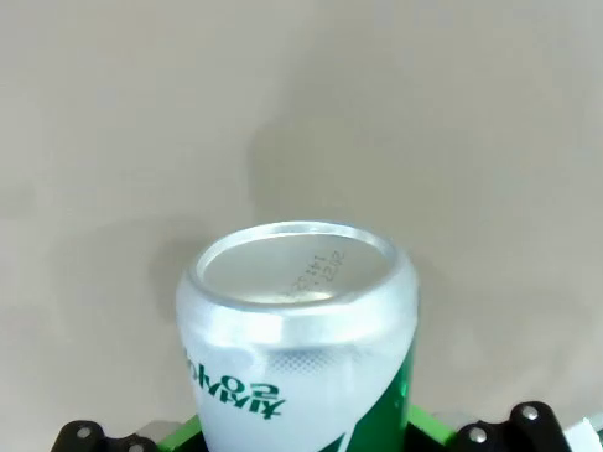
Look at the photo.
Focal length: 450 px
Q: distance from camera to the green can seen at (x=300, y=414)?
1. 59 millimetres 2. 29 millimetres 3. 41 millimetres 4. 84 millimetres
A: 4. 84 millimetres
Q: distance from camera to point (x=325, y=421)?
1. 85 millimetres 2. 60 millimetres
A: 1. 85 millimetres
Q: distance from camera to point (x=381, y=438)?
1. 136 millimetres 2. 93 millimetres 3. 64 millimetres
A: 2. 93 millimetres
